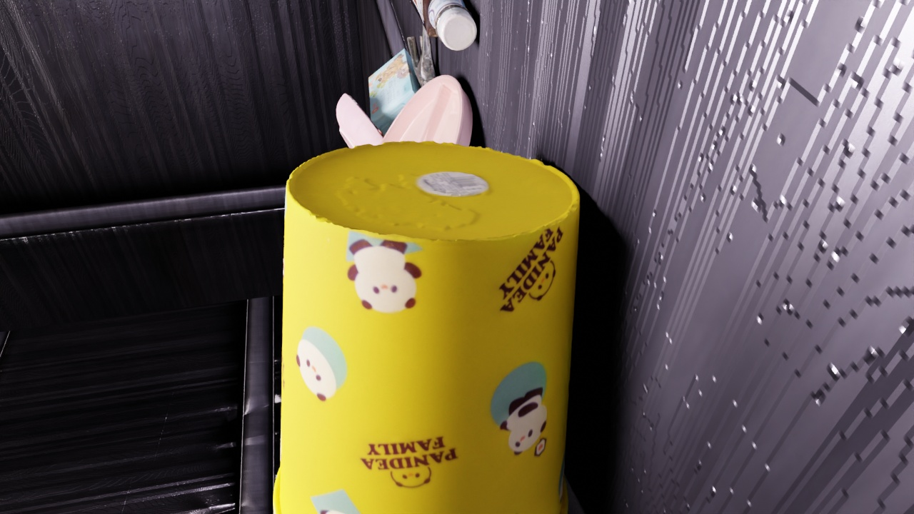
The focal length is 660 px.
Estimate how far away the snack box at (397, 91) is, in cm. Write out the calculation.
Edge pixels: (412, 59), (370, 116)
True span ~ 10.3 cm
Span in pixels = sqrt((412 - 370)**2 + (116 - 59)**2) = 71 px
Depth = focal length * true span / span in pixels = 660 * 10.3 / 71 = 95.7 cm
